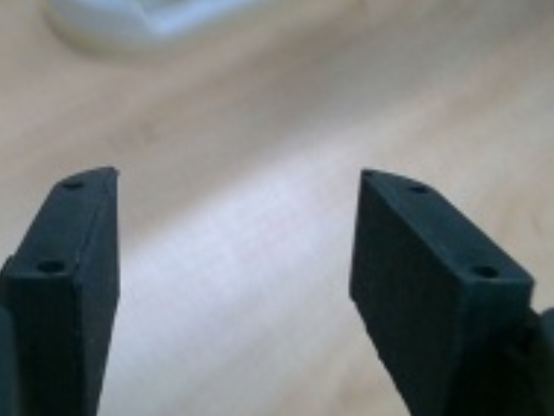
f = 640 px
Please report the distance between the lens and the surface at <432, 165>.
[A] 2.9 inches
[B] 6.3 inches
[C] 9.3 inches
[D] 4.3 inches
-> C
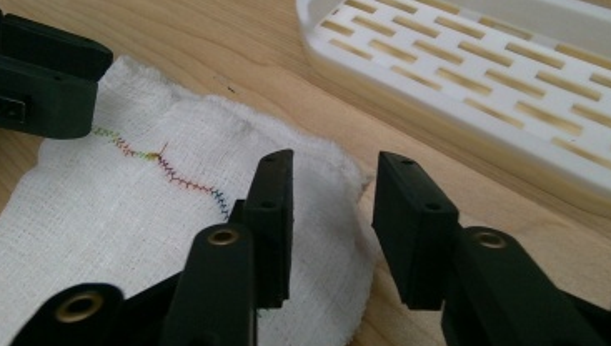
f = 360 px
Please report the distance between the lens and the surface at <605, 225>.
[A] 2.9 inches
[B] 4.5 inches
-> B
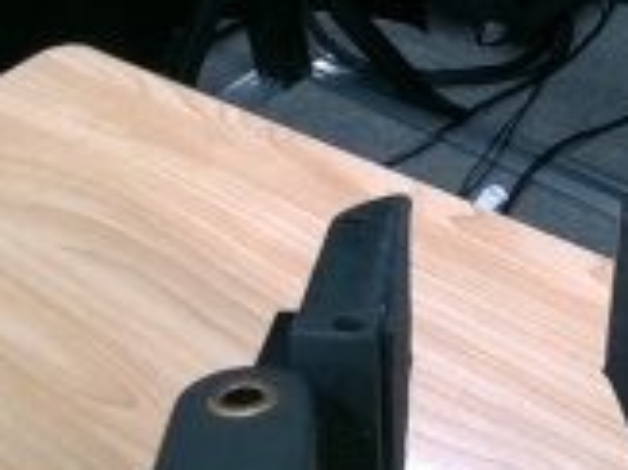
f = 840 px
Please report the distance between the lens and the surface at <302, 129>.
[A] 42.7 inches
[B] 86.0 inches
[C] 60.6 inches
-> C
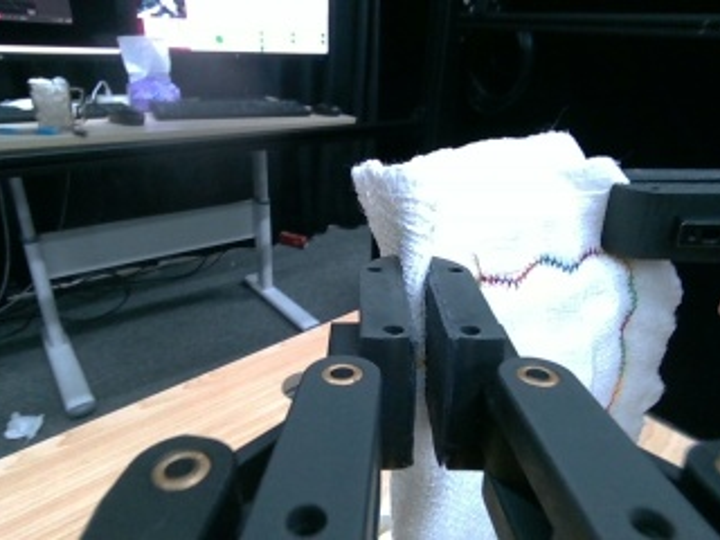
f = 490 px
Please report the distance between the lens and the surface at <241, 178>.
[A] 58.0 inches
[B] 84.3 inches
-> B
